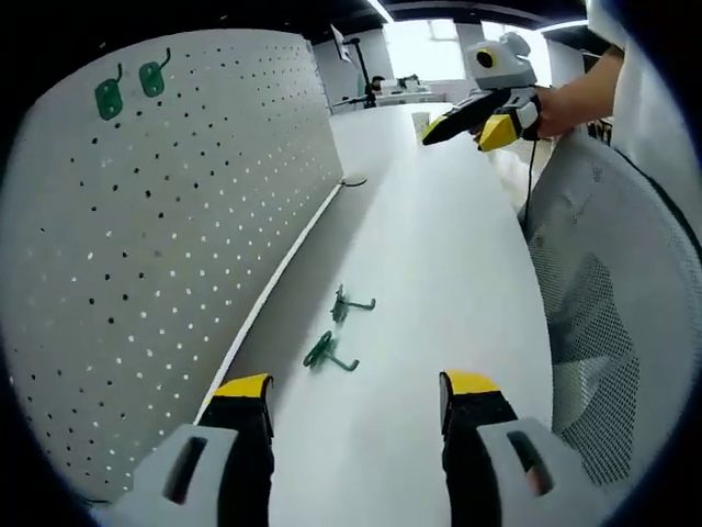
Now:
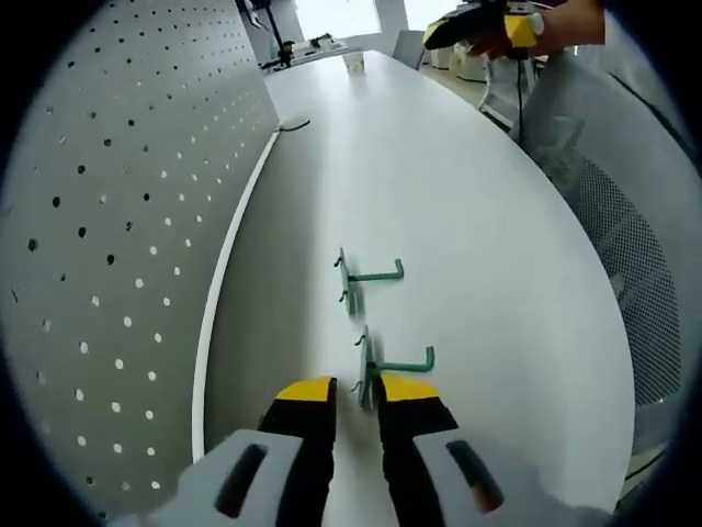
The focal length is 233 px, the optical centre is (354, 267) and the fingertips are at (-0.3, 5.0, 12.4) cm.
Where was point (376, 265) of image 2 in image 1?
[362, 298]
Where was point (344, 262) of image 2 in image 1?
[341, 293]
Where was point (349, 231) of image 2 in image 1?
[357, 272]
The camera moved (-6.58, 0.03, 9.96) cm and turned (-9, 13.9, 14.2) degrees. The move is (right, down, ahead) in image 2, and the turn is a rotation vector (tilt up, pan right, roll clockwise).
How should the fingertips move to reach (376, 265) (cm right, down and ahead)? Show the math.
Same point in image 1: (362, 298)
Lens distortion: small
With the camera's turn undone = (362, 298) rotated by (9, -13.9, -14.2) degrees = (308, 266)
Parallax in x = 308 - 376 = -68 px
Pixels from centre = 308 - 354 = -46 px
Depth = (focal length · move right - pixels from centre · move ahead) / parallax = (233 · (-6.58) - (-46) · 9.96) / (-68) = (-1533.14 - (-458.16)) / (-68) = -1074.98 / (-68) = 15.8 cm
Right of the camera = (x - centre x) · depth / focal length = (376 - 354) · 15.8 / 233 = 1.5 cm
Down from the camera = (y - centre y) · depth / focal length = (265 - 267) · 15.8 / 233 = -0.1 cm
From the fingertips = (right, down, depth) - fingertips = (1.5, -0.1, 15.8) - (-0.3, 5.0, 12.4) = (1.8, -5.1, 3.4) cm
Between the fingers? no
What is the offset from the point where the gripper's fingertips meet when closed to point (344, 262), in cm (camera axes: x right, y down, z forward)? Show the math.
Same point in image 1: (341, 293)
Lens distortion: small
With the camera's turn undone = (341, 293) rotated by (9, -13.9, -14.2) degrees = (286, 266)
Parallax in x = 286 - 344 = -58 px
Pixels from centre = 286 - 354 = -68 px
Depth = (focal length · move right - pixels from centre · move ahead) / parallax = (233 · (-6.58) - (-68) · 9.96) / (-58) = (-1533.14 - (-677.28)) / (-58) = -855.86 / (-58) = 14.8 cm
Right of the camera = (x - centre x) · depth / focal length = (344 - 354) · 14.8 / 233 = -0.6 cm
Down from the camera = (y - centre y) · depth / focal length = (262 - 267) · 14.8 / 233 = -0.3 cm
From the fingertips = (right, down, depth) - fingertips = (-0.6, -0.3, 14.8) - (-0.3, 5.0, 12.4) = (-0.3, -5.3, 2.4) cm
Between the fingers? no
